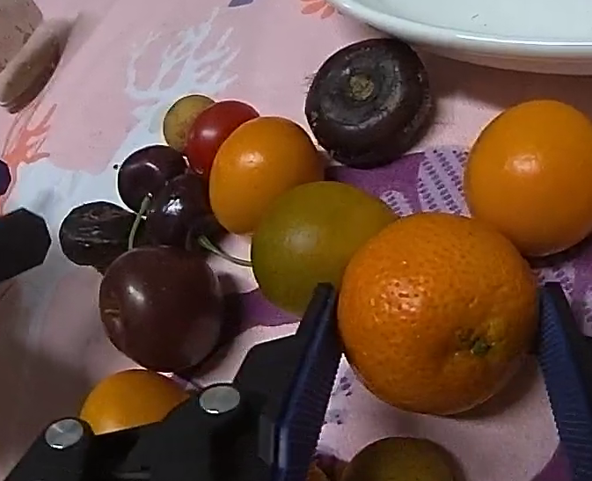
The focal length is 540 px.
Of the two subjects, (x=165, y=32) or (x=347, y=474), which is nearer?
(x=347, y=474)

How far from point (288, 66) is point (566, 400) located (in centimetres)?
17.5

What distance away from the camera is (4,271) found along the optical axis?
15.5 centimetres

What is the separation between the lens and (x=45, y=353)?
0.21 metres

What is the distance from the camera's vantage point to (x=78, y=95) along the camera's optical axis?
1.001 ft

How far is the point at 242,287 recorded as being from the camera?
0.582 feet

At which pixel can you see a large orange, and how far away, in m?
[438,310], 0.102 m

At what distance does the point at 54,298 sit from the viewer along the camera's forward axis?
22.4 centimetres

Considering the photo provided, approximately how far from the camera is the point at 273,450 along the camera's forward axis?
0.259 ft

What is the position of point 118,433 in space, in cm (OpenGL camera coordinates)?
(-3.2, -3.4, -8.7)

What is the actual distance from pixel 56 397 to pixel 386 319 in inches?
6.10

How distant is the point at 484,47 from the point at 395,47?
40 millimetres

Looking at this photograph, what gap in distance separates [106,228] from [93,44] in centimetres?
19.7

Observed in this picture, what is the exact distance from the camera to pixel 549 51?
0.12m

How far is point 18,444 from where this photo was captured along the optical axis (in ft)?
0.64

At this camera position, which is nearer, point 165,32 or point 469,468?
point 469,468

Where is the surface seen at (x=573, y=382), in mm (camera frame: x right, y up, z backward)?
(46, -26, -82)

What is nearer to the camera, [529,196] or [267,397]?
[267,397]
